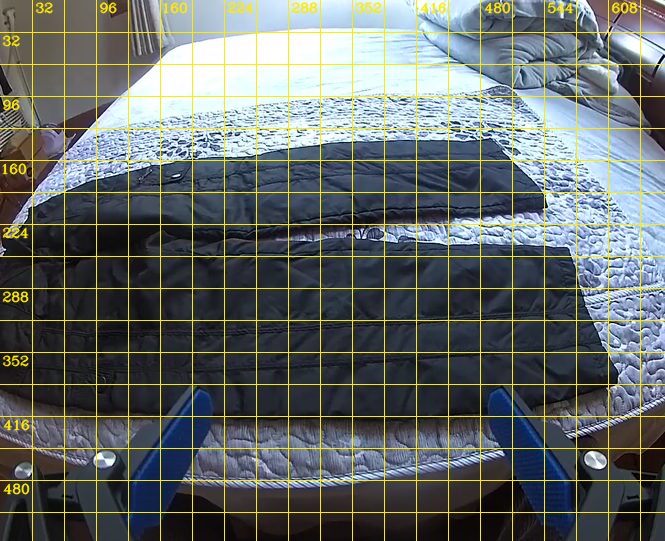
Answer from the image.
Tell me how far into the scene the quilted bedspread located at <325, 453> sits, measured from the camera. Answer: Approximately 0.266m.
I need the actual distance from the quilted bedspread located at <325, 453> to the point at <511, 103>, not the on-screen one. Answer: Approximately 0.881m.
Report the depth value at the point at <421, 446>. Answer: Approximately 0.266m.
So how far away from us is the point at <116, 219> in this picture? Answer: Approximately 0.406m.
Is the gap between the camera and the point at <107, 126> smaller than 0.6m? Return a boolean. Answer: False
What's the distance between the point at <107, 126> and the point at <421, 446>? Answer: Approximately 1.101m.
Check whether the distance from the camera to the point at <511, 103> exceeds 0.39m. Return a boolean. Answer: True
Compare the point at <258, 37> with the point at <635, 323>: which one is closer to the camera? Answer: The point at <635, 323>.
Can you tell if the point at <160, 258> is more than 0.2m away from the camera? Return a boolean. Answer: True
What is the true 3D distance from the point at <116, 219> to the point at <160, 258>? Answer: Approximately 0.120m.
